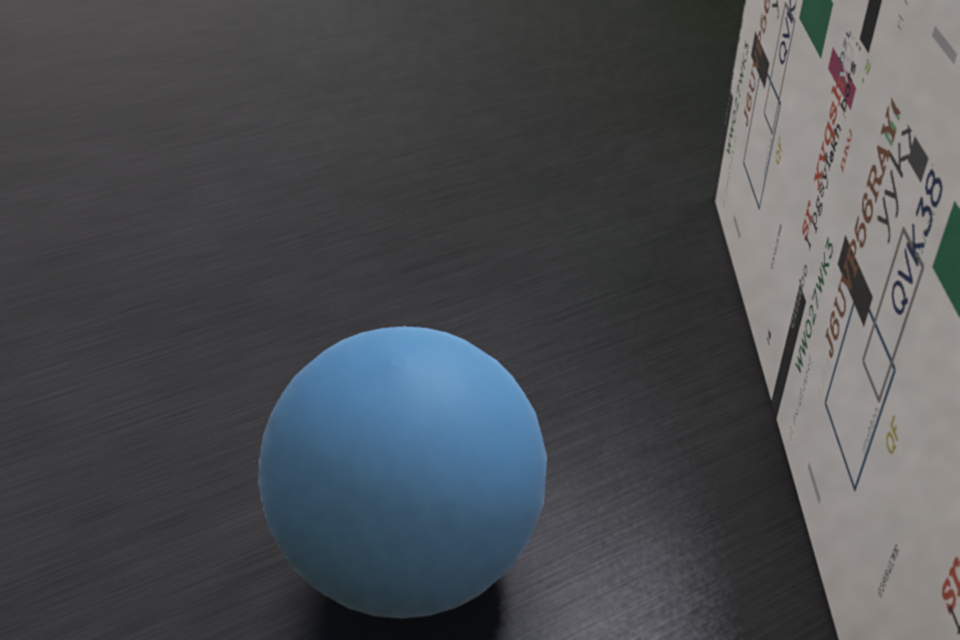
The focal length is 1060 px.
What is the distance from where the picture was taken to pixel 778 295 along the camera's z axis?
12.18 inches

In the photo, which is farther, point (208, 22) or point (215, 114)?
point (208, 22)

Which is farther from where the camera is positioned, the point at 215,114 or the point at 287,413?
the point at 215,114

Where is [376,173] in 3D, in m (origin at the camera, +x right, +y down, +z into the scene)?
(-0.041, -0.058, 0.418)

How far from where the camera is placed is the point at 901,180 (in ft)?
0.71

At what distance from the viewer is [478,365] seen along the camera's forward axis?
0.765 feet

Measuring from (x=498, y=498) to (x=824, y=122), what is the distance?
0.13 metres

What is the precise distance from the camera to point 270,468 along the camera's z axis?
0.23 meters

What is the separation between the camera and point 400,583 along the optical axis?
8.68 inches

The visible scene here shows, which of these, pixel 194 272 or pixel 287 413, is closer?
pixel 287 413

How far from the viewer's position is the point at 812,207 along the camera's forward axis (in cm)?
27.8

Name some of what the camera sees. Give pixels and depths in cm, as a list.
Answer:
- ball [402, 472]: 21.4 cm

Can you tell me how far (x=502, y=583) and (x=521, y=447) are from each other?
51 millimetres

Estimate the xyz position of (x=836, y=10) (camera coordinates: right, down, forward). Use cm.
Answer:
(8.8, -7.7, 26.1)

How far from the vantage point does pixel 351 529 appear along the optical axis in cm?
21.6

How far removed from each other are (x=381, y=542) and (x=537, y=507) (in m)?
0.04

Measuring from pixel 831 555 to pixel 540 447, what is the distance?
0.260 feet

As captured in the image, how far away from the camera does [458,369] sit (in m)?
0.23
